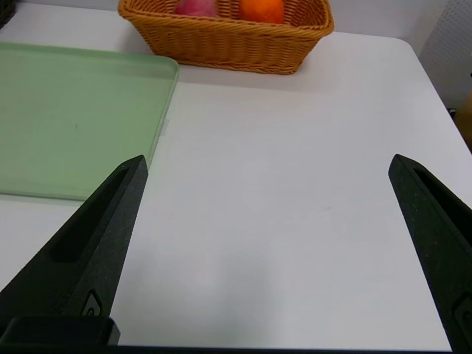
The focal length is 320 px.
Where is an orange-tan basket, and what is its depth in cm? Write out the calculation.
Position in the image: (226, 46)
Edge pixels: (142, 37), (322, 37)
Apparent size = 322 - 142 = 180 px
Physical size ≈ 24.7 cm
Depth = focal length * physical size / apparent size = 320 * 24.7 / 180 = 43.9 cm
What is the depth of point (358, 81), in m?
0.504
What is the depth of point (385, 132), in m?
0.429
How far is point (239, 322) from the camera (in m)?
0.259
